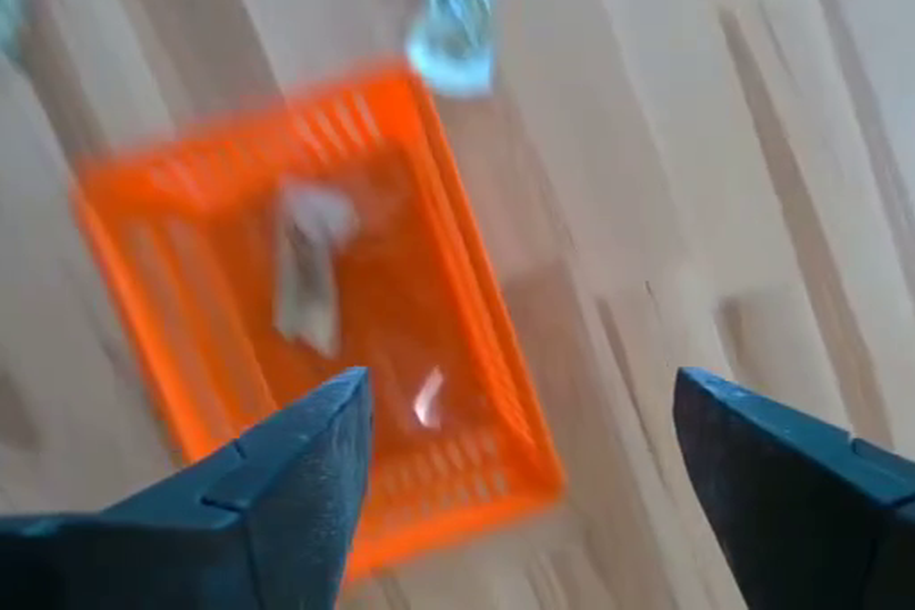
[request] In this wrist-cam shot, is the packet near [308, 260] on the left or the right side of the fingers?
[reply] left
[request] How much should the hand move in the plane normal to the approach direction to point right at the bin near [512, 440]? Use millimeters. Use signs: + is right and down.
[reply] [3, 79]
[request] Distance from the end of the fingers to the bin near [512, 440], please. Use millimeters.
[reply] 125
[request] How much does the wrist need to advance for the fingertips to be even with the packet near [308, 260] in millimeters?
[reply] 120
